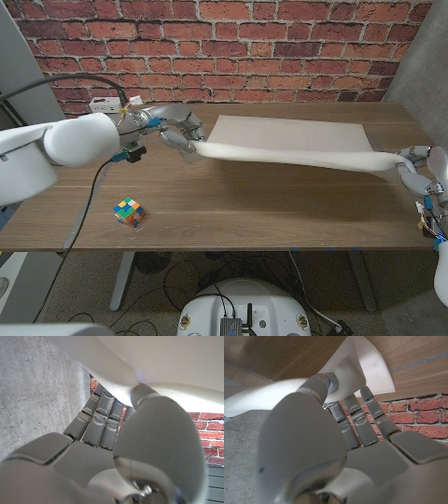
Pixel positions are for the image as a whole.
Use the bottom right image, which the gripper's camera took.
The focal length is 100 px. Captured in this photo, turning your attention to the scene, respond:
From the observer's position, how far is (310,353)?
40.7 cm

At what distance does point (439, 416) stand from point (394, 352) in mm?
395

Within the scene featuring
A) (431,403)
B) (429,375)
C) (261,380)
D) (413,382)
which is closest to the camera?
(429,375)

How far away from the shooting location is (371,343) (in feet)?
1.07

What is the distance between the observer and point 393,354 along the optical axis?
0.35 m

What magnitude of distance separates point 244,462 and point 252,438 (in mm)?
152

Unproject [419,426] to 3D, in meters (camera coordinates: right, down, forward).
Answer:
(0.446, 0.034, 0.529)

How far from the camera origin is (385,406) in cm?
67.6

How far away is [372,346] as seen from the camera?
1.085 feet

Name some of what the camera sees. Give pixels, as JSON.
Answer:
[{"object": "sheet", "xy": [367, 368]}]

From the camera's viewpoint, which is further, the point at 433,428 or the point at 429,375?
the point at 433,428

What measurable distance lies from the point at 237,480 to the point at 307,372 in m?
0.80

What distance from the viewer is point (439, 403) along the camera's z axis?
498mm

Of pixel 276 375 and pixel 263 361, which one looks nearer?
pixel 263 361

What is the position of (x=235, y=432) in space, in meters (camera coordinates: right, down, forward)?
(-0.658, 0.079, 0.716)

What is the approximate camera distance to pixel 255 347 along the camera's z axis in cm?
42.7

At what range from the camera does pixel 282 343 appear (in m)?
0.39

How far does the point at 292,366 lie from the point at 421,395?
670mm
